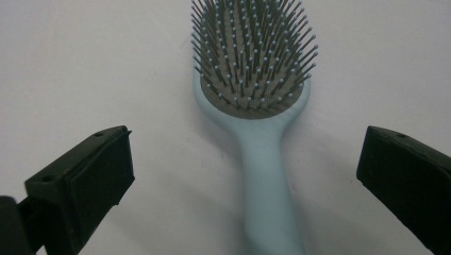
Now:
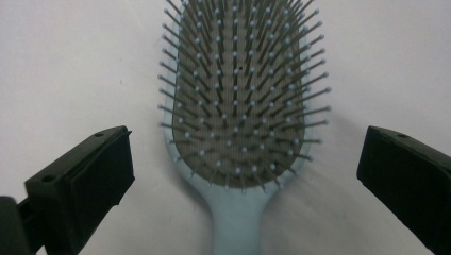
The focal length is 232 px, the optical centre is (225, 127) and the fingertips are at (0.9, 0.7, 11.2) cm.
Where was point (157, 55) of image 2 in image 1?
[184, 53]
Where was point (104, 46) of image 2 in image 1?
[142, 51]
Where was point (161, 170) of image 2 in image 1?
[192, 130]
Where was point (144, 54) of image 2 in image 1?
[171, 54]
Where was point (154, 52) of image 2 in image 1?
[181, 52]
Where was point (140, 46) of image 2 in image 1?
[170, 49]
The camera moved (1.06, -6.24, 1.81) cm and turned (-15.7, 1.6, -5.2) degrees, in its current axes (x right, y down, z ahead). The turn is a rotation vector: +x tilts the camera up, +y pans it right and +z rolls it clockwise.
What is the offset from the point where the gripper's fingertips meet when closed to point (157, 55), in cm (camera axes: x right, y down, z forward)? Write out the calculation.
Same point in image 1: (184, 53)
Lens distortion: small
Without the rotation = (184, 53) rotated by (15.7, -1.6, 5.2) degrees = (182, -31)
Parallax in y = -31 − 55 = -86 px
Pixels from centre = -31 − 127 = -158 px
Depth = (focal length × move down − pixels from centre × move ahead) / parallax = (232 × (-6.24) − (-158) × 1.81) / (-86) = (-1447.68 − (-285.98)) / (-86) = -1161.7 / (-86) = 13.5 cm
Right of the camera = (x − centre x) × depth / focal length = (157 − 225) × 13.5 / 232 = -4.0 cm
Down from the camera = (y − centre y) × depth / focal length = (55 − 127) × 13.5 / 232 = -4.2 cm
Offset = (right, down, depth) − fingertips = (-4.0, -4.2, 13.5) − (0.9, 0.7, 11.2) = (-4.9, -4.9, 2.3) cm
Between the fingers? no
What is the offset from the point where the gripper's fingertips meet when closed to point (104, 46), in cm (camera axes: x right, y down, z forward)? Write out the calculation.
Same point in image 1: (142, 51)
Lens distortion: small
Without the rotation = (142, 51) rotated by (15.7, -1.6, 5.2) degrees = (133, -39)
Parallax in y = -39 − 46 = -85 px
Pixels from centre = -39 − 127 = -166 px
Depth = (focal length × move down − pixels from centre × move ahead) / parallax = (232 × (-6.24) − (-166) × 1.81) / (-85) = (-1447.68 − (-300.46)) / (-85) = -1147.22 / (-85) = 13.5 cm
Right of the camera = (x − centre x) × depth / focal length = (104 − 225) × 13.5 / 232 = -7.0 cm
Down from the camera = (y − centre y) × depth / focal length = (46 − 127) × 13.5 / 232 = -4.7 cm
Offset = (right, down, depth) − fingertips = (-7.0, -4.7, 13.5) − (0.9, 0.7, 11.2) = (-7.9, -5.4, 2.3) cm
Between the fingers? no
